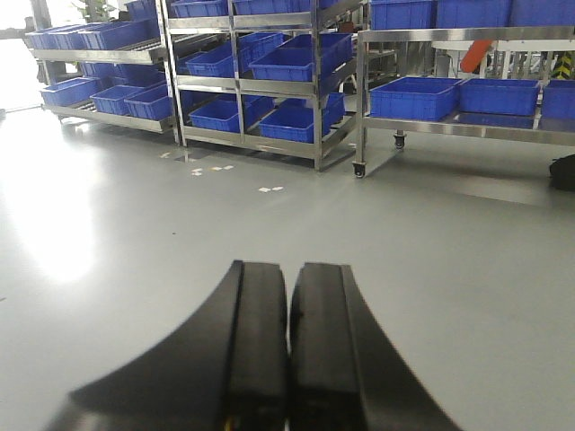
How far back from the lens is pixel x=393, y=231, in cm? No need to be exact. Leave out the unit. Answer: 203
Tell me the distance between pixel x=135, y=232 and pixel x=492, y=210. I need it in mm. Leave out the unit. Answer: 1735
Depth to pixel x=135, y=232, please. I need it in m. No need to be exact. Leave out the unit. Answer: 2.16
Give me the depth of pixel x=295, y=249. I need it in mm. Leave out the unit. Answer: 1915
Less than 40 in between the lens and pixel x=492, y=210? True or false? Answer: False
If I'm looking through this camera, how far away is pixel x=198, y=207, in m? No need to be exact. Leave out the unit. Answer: 2.38
